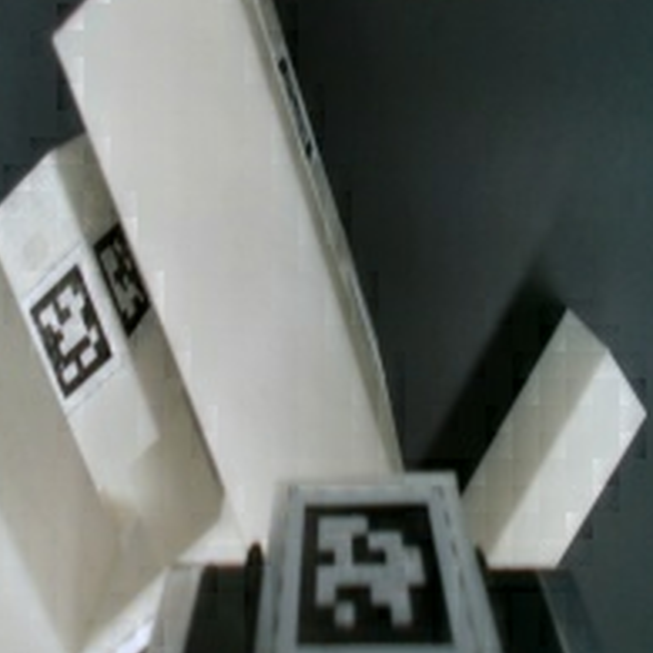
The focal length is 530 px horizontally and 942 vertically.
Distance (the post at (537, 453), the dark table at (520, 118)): 7 cm
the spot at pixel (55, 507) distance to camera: 12 cm
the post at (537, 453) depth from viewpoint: 19 cm
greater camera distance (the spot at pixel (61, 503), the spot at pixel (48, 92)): the spot at pixel (48, 92)
